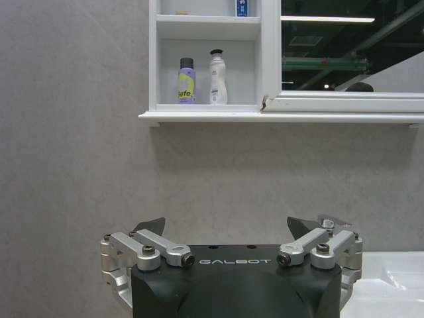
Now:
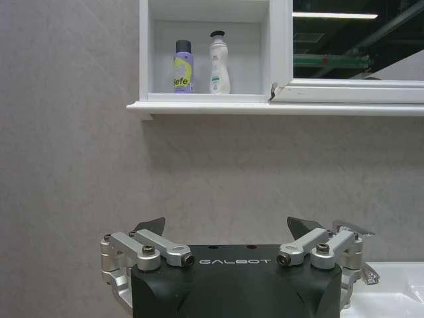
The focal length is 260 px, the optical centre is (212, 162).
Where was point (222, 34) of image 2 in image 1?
[221, 51]
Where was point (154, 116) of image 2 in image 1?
[161, 123]
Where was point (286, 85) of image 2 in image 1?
[275, 96]
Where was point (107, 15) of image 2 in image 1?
[119, 34]
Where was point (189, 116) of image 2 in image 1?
[192, 123]
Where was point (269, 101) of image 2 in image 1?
[261, 110]
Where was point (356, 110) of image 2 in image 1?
[337, 119]
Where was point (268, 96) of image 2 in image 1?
[260, 106]
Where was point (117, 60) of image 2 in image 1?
[128, 74]
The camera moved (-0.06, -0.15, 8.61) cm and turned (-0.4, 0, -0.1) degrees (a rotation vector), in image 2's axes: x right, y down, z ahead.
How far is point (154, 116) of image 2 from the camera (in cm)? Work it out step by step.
Match in image 1: (161, 123)
Lens distortion: small
Without the rotation = (161, 123) rotated by (0.4, 0, 0.1) degrees = (161, 121)
Disparity in x = 161 - 154 = 7 px, too small to triangulate
Estimated depth ≈ 64.6 cm
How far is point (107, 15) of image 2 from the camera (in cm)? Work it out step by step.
Match in image 1: (119, 34)
Lens distortion: small
Without the rotation = (119, 34) rotated by (0.4, 0, 0.1) degrees = (119, 32)
Disparity in y = 32 - 15 = 17 px
Pixels from centre = 32 - 162 = -130 px
Depth = (focal length * move down - pixels from centre * move ahead) / disparity = (260 * (-0.15) - (-130) * 8.61) / 17 = (-39 - (-1119.3)) / 17 = 1080.3 / 17 = 63.5 cm
